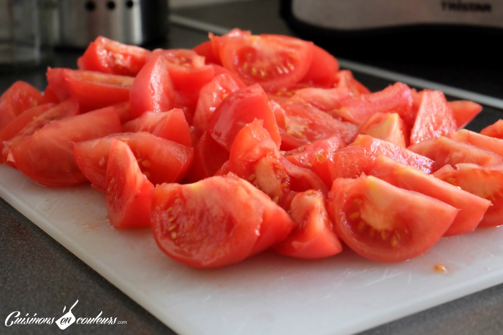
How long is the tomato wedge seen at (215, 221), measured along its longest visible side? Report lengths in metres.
Roughly 0.060 m.
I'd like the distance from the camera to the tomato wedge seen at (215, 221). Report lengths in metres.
Approximately 0.394 m.
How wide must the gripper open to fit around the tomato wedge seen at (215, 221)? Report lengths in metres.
Looks like 0.038 m.
